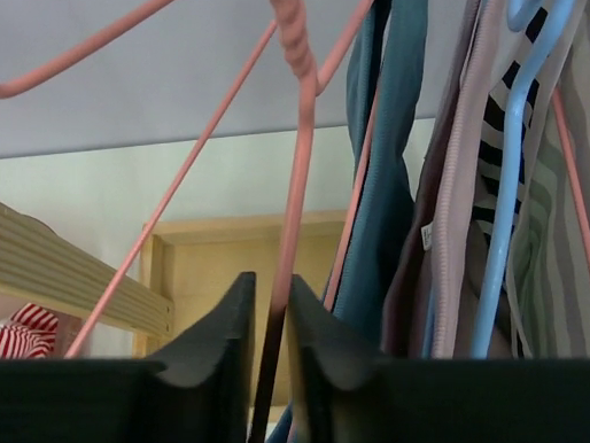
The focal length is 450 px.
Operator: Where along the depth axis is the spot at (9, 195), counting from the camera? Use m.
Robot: Close to 0.643 m.
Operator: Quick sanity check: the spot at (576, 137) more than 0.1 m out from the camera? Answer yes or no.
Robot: yes
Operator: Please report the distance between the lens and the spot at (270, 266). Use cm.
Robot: The camera is 57.8 cm from the spot at (270, 266).
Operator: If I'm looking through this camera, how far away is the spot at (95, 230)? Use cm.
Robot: The depth is 61.5 cm.
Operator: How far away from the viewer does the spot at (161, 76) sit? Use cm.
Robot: Roughly 53.4 cm from the viewpoint.
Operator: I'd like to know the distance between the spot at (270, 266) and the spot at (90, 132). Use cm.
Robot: Around 32.4 cm.
